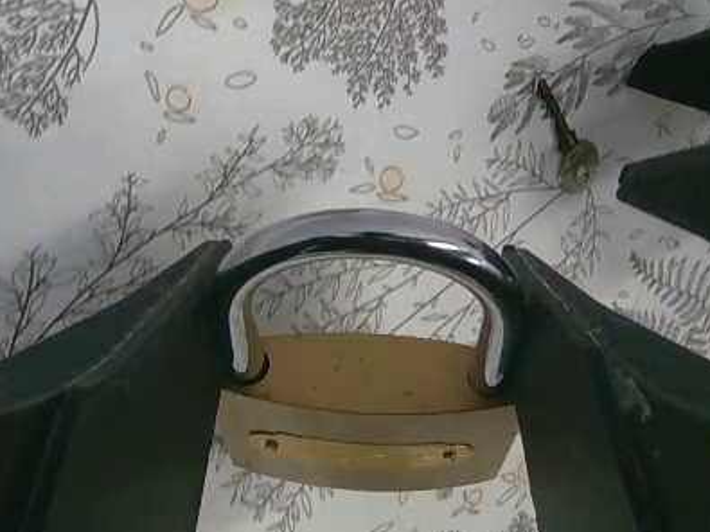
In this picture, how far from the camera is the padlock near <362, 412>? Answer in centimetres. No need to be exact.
14 cm.

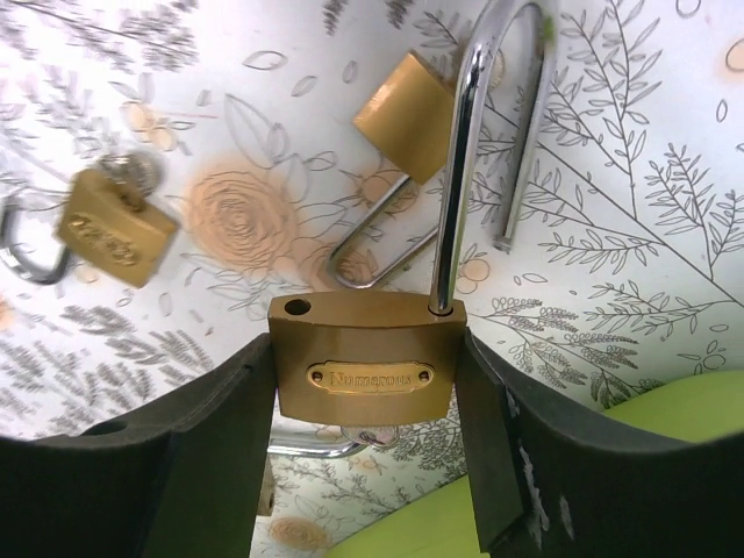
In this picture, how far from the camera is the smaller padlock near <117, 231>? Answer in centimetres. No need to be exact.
16 cm.

